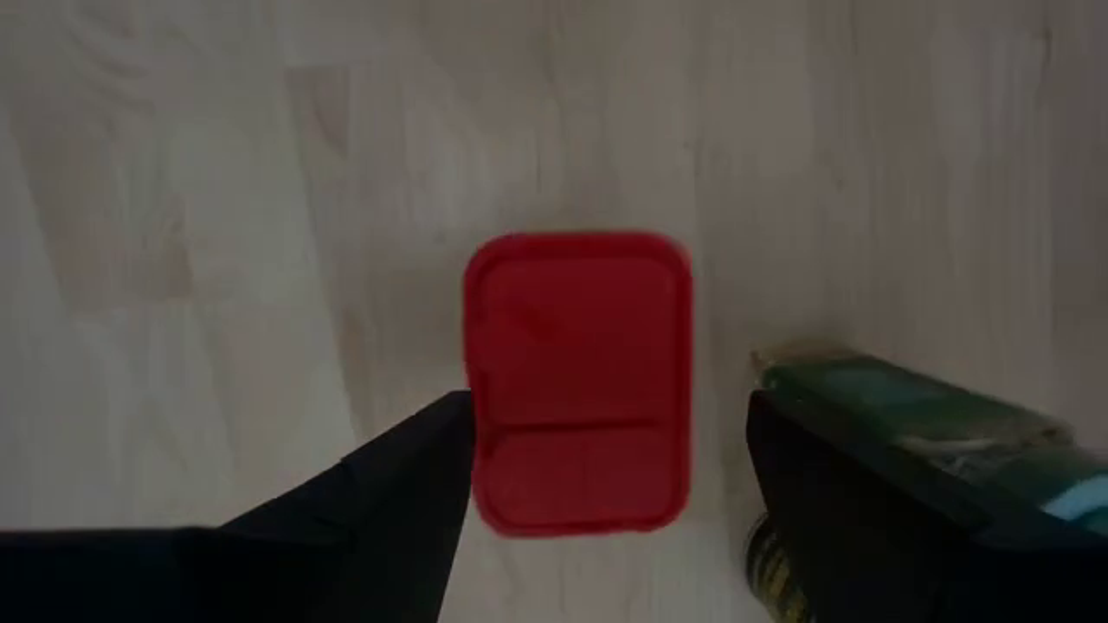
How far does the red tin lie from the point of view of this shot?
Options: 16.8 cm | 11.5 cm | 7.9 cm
11.5 cm
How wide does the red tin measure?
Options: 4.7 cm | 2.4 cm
4.7 cm
